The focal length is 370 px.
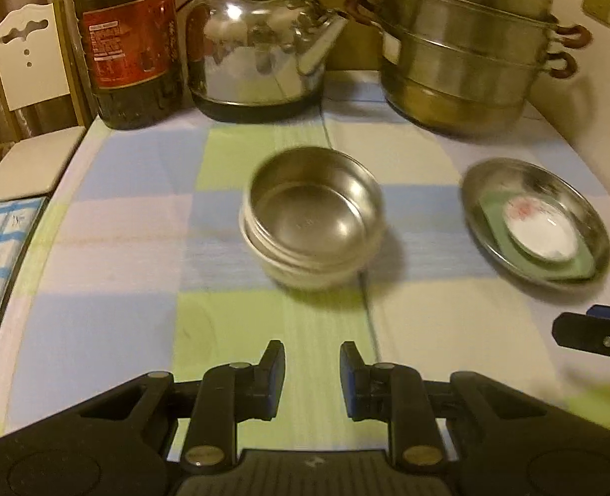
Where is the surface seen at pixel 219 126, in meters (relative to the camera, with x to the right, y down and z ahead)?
(-0.131, -0.185, 0.537)

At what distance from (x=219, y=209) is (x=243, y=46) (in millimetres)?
243

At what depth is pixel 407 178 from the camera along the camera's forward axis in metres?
0.462

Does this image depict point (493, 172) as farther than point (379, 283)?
Yes

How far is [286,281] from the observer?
1.042 feet

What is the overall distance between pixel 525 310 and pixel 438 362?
0.122m

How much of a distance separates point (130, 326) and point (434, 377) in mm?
279

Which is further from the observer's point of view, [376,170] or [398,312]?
[376,170]

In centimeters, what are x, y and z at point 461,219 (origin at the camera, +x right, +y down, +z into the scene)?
(18.6, -3.5, 41.6)

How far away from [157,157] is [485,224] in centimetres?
43.5

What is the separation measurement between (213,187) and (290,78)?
20.4 cm

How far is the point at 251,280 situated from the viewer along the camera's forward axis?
14.08 inches

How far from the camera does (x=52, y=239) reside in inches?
15.09

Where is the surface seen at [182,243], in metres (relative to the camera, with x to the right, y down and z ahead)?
(-0.131, -0.006, 0.386)

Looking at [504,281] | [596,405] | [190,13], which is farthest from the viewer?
[190,13]

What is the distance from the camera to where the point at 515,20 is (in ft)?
1.207

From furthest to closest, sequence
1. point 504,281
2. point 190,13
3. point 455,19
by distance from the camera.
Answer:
point 190,13 → point 455,19 → point 504,281

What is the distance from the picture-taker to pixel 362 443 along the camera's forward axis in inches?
10.16

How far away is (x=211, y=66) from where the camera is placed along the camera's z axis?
0.488 m

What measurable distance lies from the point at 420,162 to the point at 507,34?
9.01 inches

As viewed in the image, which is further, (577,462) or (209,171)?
(209,171)

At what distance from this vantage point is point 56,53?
3.261 ft

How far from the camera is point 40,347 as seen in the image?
11.52 inches
